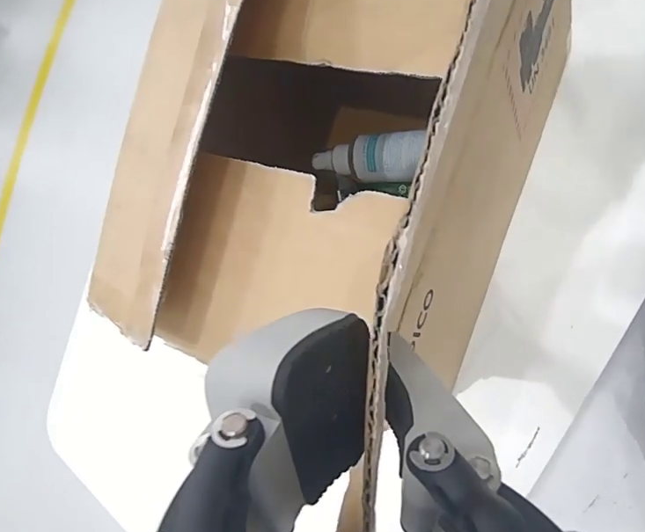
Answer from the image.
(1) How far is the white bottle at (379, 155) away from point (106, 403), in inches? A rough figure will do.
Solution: 18 inches
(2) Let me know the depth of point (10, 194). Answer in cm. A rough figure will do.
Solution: 204 centimetres
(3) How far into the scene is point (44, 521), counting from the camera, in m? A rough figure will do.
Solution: 1.61 metres
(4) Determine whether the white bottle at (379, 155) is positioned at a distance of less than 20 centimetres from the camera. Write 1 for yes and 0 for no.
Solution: 0
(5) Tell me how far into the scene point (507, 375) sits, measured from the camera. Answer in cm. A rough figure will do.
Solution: 30 centimetres
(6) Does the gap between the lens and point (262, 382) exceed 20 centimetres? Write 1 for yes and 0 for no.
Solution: 0
